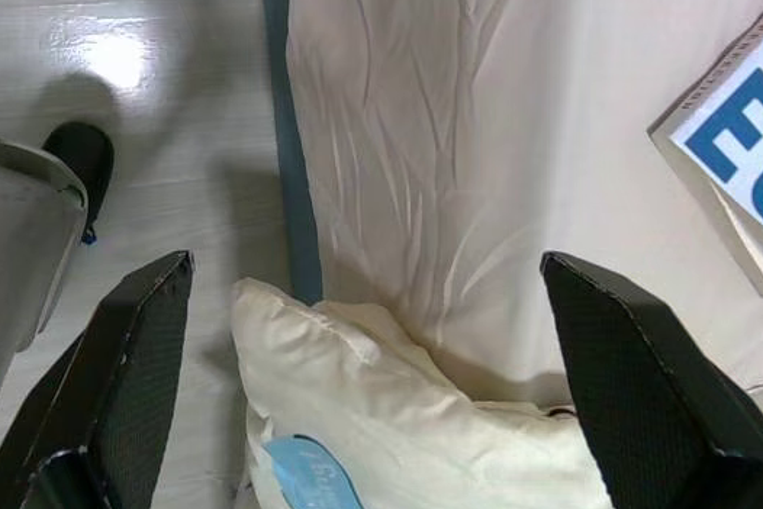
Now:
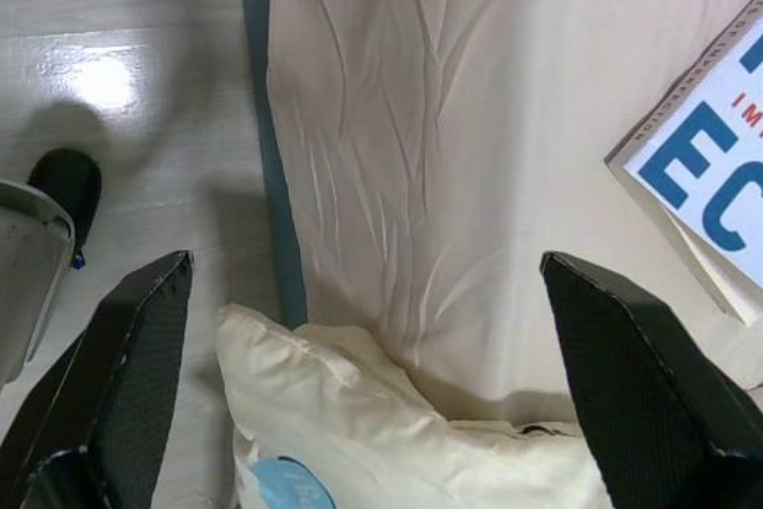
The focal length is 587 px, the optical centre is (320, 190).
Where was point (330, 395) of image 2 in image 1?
[349, 372]
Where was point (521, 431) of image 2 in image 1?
[547, 414]
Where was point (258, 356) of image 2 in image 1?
[276, 331]
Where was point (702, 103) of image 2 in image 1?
[757, 70]
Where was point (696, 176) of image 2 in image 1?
[747, 148]
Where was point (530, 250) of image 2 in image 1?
[566, 223]
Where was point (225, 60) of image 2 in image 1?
[241, 34]
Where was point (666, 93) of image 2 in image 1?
[718, 59]
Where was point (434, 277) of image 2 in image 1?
[461, 252]
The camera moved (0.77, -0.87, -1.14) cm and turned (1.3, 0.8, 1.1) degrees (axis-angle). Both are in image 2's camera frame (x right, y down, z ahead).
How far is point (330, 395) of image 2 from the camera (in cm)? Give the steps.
Match in image 1: (349, 372)
Lens distortion: small
Without the rotation = (349, 372) rotated by (-1.3, -0.8, -1.1) degrees = (345, 386)
Shift in x = 345 - 330 = 15 px
Pixels from centre = 345 - 320 = 25 px
Depth = (focal length * move right - pixels from centre * move ahead) / shift = (587 * 0.77 - 25 * (-1.14)) / 15 = (451.99 - (-28.5)) / 15 = 480.49 / 15 = 32.0 cm
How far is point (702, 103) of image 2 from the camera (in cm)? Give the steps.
Match in image 1: (757, 70)
Lens distortion: small
Without the rotation = (757, 70) rotated by (-1.3, -0.8, -1.1) degrees = (740, 77)
Shift in x = 740 - 702 = 38 px
Pixels from centre = 740 - 320 = 420 px
Depth = (focal length * move right - pixels from centre * move ahead) / shift = (587 * 0.77 - 420 * (-1.14)) / 38 = (451.99 - (-478.8)) / 38 = 930.79 / 38 = 24.5 cm
